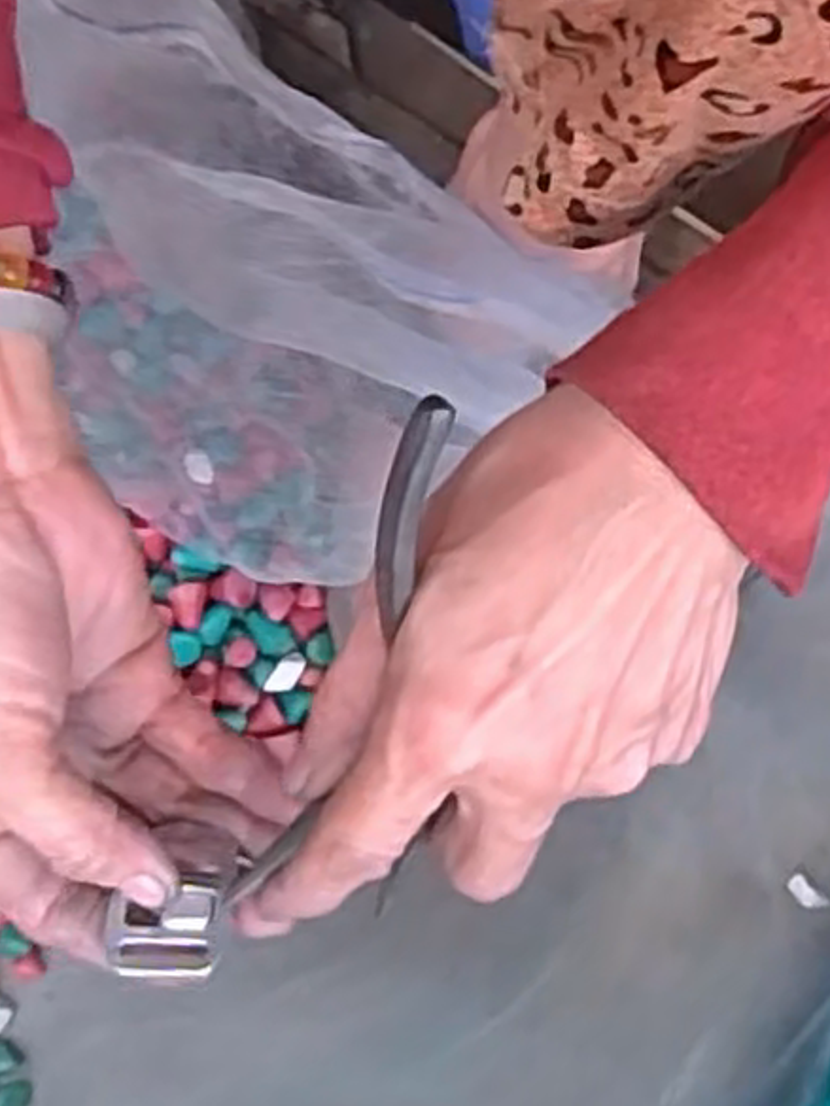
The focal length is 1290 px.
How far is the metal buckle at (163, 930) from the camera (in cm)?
30.4
